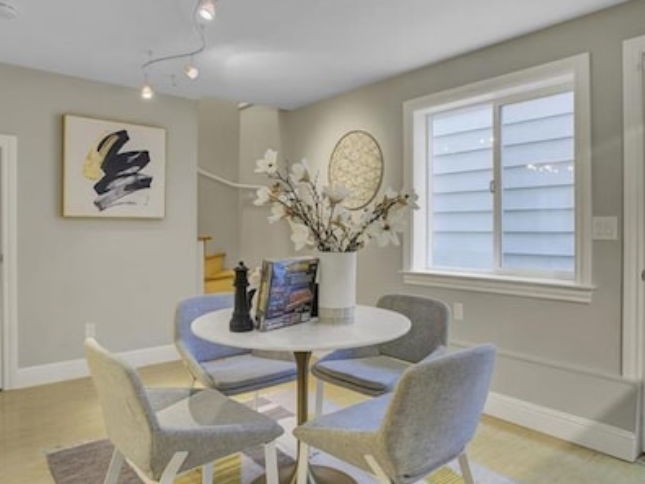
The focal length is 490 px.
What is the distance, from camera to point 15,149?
11.4ft

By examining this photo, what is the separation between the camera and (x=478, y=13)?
2478 millimetres

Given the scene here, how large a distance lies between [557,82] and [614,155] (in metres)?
0.56

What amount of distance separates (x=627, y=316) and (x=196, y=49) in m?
2.85

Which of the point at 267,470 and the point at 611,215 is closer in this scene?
the point at 267,470

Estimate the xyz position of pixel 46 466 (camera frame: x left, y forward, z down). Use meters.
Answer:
(1.29, 2.38, 1.06)

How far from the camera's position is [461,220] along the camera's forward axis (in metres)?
3.28

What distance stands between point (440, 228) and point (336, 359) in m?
1.53

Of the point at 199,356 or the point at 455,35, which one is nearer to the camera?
the point at 199,356

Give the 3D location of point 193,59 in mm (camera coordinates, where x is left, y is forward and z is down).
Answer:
(839, 3232, -1192)

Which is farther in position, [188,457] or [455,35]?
[455,35]

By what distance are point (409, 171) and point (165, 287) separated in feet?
7.28

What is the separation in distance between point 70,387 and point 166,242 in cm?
127

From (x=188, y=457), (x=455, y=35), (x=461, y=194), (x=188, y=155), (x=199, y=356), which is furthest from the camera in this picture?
(x=188, y=155)

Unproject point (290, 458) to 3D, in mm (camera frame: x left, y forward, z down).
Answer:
(147, 2353, 1033)

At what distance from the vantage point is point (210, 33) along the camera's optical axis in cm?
279

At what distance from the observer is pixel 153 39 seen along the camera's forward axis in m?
2.90

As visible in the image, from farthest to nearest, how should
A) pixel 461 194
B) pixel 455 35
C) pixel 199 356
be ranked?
pixel 461 194 > pixel 455 35 > pixel 199 356

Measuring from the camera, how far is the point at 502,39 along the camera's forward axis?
2819 millimetres

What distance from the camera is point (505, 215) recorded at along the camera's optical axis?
2965 millimetres

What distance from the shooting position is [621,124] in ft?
7.74

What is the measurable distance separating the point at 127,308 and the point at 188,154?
4.46 ft

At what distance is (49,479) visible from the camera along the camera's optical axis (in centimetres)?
226
